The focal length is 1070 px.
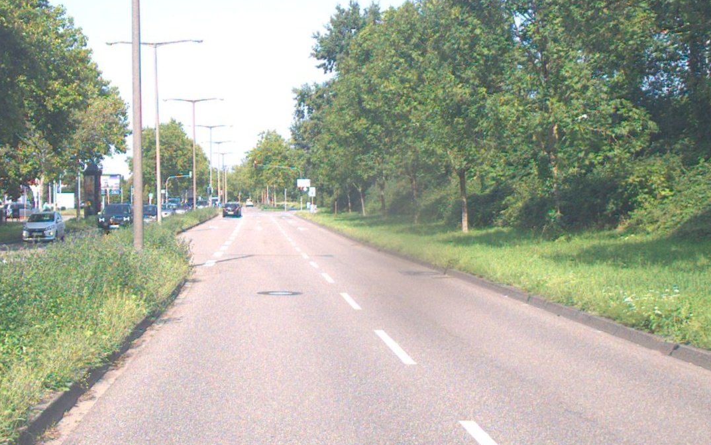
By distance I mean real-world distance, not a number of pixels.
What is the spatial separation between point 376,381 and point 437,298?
372 inches

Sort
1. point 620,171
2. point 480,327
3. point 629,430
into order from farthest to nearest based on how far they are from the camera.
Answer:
point 620,171 → point 480,327 → point 629,430

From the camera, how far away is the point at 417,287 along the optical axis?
21.4 metres

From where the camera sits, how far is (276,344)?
12.3 metres

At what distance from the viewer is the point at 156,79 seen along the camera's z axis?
189 ft

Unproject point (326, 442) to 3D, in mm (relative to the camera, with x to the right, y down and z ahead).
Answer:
(-199, 1397, 7177)

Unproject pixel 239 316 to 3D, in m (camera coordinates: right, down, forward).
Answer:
(-1.66, 1.28, 15.28)

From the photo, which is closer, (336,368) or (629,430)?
(629,430)

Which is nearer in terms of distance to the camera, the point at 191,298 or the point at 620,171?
the point at 191,298

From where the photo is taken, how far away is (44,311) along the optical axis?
1076cm

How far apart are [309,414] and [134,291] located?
6.28m

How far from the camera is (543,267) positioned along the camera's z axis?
71.0ft

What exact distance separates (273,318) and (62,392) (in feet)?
23.9

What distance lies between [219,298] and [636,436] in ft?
37.5

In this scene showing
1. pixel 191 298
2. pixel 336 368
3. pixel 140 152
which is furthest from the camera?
pixel 140 152

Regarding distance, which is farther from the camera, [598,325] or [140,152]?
[140,152]

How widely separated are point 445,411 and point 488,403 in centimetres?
58

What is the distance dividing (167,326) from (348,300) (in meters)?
5.19

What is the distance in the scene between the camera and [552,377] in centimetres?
1017

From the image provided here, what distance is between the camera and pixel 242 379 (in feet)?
31.9

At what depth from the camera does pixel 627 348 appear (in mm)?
12495

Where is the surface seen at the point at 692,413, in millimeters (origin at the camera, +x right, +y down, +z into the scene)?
(2602, 1406, 8481)

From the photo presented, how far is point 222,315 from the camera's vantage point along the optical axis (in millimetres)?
15412
